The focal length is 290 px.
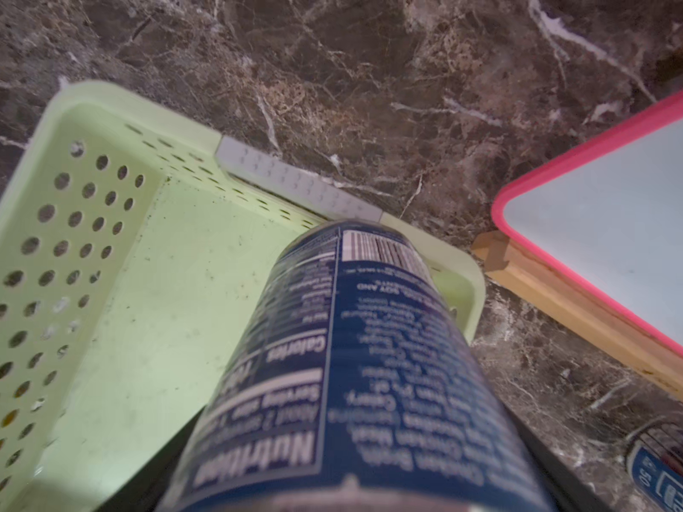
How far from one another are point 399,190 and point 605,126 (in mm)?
161

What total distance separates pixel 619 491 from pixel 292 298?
1.341ft

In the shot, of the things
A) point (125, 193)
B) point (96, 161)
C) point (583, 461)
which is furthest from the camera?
point (583, 461)

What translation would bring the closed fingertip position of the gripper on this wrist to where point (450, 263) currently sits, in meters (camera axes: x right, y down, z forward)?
(0.052, -0.048, 0.044)

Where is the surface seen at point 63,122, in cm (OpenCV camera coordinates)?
(-11.1, -5.0, 11.6)

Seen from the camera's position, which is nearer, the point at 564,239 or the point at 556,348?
the point at 564,239

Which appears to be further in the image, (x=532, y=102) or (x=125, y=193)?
(x=532, y=102)

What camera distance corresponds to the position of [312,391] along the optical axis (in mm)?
52

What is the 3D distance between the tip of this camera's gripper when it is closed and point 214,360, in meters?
0.132

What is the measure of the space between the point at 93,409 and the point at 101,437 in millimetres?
20

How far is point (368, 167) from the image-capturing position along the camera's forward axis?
208 mm

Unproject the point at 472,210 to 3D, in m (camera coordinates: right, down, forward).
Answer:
(0.100, -0.032, 0.218)

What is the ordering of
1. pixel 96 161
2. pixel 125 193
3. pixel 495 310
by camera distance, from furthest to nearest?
pixel 495 310
pixel 125 193
pixel 96 161

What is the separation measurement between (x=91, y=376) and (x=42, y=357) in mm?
35

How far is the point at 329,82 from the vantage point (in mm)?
197

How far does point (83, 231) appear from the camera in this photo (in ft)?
0.486

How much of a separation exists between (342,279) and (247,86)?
0.571 ft

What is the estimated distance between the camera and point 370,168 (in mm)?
208

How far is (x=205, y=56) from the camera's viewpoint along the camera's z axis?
0.190 meters

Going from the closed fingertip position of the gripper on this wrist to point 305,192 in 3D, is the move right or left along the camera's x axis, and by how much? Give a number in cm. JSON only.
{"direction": "left", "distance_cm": 1.8}

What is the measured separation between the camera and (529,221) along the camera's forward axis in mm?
155

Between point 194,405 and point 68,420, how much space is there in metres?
0.085

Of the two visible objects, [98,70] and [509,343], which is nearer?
[98,70]

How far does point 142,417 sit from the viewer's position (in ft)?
0.644

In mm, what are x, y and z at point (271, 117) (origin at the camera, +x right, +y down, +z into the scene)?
(-48, -89, 198)

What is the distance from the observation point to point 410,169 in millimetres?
210

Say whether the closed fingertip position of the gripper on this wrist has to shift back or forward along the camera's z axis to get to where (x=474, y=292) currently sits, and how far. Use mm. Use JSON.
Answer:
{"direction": "forward", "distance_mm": 44}
